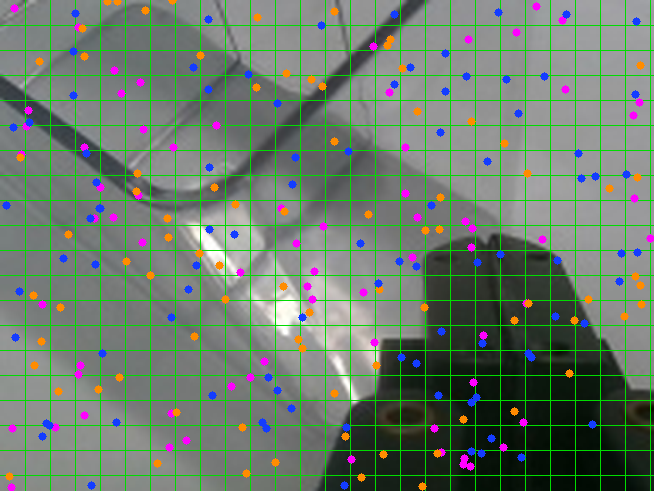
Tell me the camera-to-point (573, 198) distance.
15.7 centimeters.
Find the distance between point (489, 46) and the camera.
18.1 centimeters.
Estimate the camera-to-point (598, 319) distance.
14.3 centimeters.
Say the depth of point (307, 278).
15.6 centimeters.
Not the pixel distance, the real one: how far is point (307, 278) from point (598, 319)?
6.0 centimeters.
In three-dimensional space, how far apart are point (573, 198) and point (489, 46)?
4.9 centimeters.
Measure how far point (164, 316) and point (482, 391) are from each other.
9.5 centimeters.
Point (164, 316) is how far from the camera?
15.9 centimeters.
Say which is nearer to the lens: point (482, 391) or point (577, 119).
Point (482, 391).
